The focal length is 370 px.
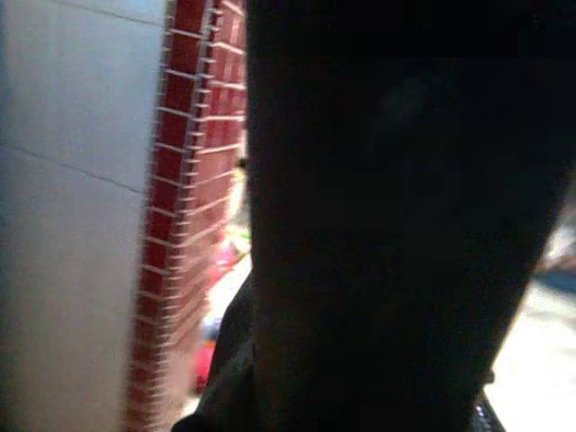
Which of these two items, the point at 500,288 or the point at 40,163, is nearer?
the point at 500,288

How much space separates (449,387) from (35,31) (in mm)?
636

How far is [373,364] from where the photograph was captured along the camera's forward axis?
0.069 m

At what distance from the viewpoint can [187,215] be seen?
52.1 centimetres

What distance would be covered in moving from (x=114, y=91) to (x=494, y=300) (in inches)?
21.12

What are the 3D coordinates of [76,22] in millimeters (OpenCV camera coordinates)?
(-281, -250, 481)

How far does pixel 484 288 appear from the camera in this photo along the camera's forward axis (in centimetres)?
6.4

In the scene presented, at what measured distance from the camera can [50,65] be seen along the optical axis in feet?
1.663

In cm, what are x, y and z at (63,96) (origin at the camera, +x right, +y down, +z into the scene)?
(-31.9, -16.4, 51.5)

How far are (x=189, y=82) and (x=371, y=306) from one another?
0.457 m

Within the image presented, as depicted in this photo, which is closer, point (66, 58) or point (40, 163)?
point (66, 58)

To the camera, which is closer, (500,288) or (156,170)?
(500,288)

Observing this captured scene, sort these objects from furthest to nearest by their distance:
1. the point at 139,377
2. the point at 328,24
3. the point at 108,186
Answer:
the point at 139,377 → the point at 108,186 → the point at 328,24

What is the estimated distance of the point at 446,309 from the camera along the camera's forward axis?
6.5cm

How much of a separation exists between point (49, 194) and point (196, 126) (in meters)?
0.288

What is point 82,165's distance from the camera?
541 millimetres

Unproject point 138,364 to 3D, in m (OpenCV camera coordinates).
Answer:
(-0.257, 0.258, 0.622)

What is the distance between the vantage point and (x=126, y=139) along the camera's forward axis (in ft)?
1.659

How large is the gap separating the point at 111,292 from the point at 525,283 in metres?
0.639

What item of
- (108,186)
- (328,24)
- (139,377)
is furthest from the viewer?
(139,377)

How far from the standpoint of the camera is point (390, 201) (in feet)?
0.195

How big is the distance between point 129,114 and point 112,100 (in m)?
0.032

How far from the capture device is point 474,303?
6.5 cm
